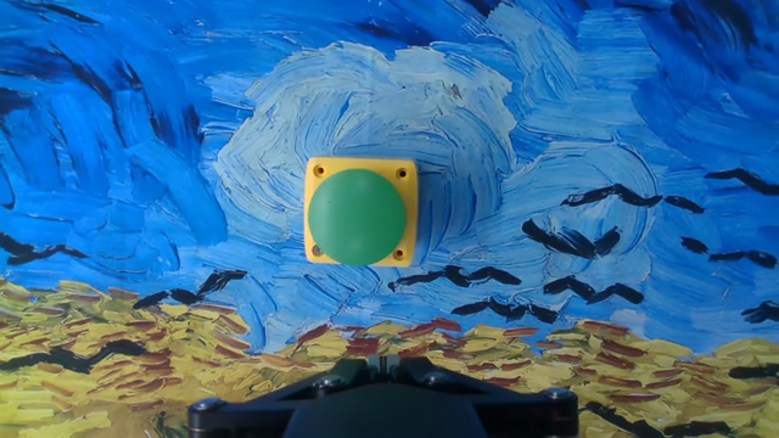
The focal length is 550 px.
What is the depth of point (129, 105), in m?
0.42
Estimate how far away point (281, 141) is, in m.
0.41
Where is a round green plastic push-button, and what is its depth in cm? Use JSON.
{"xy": [356, 206], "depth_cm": 33.0}
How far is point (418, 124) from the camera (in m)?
0.41
